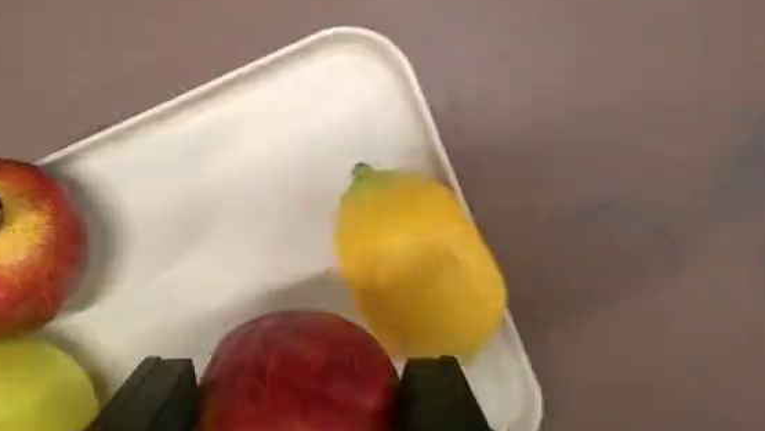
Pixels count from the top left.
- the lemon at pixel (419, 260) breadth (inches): 2
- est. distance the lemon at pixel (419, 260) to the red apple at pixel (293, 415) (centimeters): 9
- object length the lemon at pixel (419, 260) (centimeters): 9
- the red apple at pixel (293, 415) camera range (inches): 5
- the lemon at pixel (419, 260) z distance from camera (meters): 0.20
